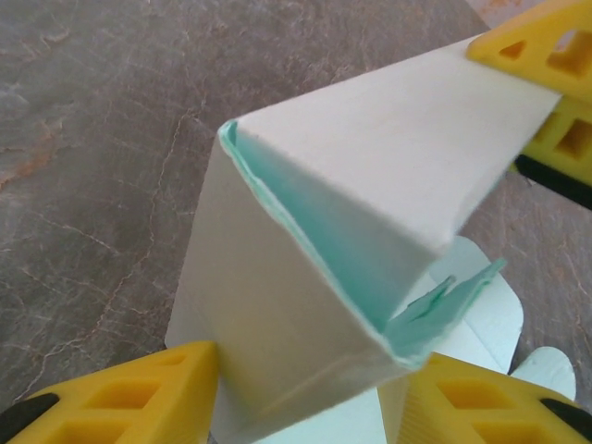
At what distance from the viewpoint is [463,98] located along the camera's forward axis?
83 mm

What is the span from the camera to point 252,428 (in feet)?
0.31

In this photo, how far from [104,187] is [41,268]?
0.04 metres

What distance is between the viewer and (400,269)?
50mm

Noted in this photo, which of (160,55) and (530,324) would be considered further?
(530,324)

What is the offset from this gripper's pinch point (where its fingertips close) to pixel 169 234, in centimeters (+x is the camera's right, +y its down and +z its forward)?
(-5.2, -3.0, 5.8)

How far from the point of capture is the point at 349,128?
6.4cm

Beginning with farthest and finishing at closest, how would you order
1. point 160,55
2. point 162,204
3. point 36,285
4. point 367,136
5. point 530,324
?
point 530,324 > point 160,55 > point 162,204 > point 36,285 > point 367,136

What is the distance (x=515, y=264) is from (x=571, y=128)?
8.19 inches

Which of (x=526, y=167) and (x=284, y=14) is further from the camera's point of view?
(x=284, y=14)

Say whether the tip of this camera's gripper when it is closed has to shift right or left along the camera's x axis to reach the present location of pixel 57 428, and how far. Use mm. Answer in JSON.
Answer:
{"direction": "left", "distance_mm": 37}

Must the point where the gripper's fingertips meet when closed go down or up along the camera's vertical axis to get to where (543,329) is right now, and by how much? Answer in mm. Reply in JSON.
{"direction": "down", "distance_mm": 43}

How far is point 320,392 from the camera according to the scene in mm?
65

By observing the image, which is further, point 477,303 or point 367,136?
point 477,303

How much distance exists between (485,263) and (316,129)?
0.789ft

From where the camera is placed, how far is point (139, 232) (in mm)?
145

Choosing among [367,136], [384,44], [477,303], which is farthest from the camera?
[384,44]

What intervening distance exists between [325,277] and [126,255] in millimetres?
109

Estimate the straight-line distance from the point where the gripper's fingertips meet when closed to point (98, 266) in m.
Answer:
0.08

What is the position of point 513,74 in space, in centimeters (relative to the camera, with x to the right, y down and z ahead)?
(6.3, -4.2, 10.3)

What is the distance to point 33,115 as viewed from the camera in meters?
0.14

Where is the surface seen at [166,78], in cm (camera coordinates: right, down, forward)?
(-6.4, -7.4, 18.6)

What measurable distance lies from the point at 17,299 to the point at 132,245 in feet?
0.13

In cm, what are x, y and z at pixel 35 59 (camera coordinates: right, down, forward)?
(-11.0, -7.0, 15.5)

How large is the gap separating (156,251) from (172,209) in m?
0.02

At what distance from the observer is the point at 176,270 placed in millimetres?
146

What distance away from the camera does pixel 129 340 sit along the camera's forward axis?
12.8cm
